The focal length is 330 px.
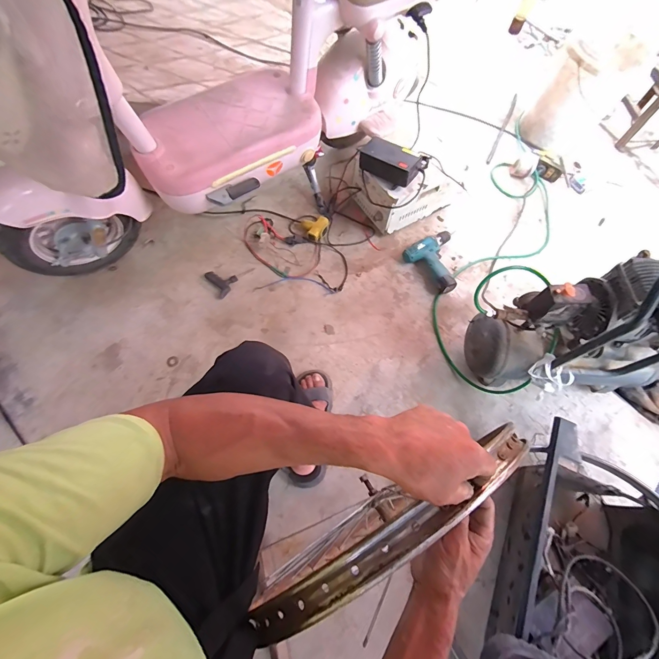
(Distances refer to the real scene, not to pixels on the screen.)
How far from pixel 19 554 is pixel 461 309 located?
106.0cm

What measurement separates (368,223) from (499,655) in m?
1.140

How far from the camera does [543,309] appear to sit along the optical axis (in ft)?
2.226

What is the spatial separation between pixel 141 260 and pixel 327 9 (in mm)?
873

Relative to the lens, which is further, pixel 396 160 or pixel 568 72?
pixel 568 72

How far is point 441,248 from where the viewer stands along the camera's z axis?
44.80 inches

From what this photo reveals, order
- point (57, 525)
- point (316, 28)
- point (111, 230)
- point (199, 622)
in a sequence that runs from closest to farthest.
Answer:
point (57, 525) < point (199, 622) < point (316, 28) < point (111, 230)

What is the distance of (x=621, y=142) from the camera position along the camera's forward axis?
1693 millimetres

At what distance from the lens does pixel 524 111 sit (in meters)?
1.601

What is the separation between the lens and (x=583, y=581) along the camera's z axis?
29.66 inches

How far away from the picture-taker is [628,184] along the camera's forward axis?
1.514 m

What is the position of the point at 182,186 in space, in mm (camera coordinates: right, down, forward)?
(-385, -374, 866)

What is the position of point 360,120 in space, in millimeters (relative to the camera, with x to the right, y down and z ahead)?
(106, -712, 1125)

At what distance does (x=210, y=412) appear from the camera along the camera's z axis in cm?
33.6

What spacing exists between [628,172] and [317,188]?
150.0cm

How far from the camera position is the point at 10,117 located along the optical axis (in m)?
0.533

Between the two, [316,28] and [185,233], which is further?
[185,233]

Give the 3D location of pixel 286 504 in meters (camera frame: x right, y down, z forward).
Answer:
(-0.103, 0.421, 0.795)

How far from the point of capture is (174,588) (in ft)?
1.156

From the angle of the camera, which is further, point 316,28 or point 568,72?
point 568,72

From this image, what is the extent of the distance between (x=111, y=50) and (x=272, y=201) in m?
0.855

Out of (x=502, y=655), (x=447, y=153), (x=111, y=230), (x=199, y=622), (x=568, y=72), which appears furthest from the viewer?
(x=568, y=72)

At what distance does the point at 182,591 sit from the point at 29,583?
0.202 m
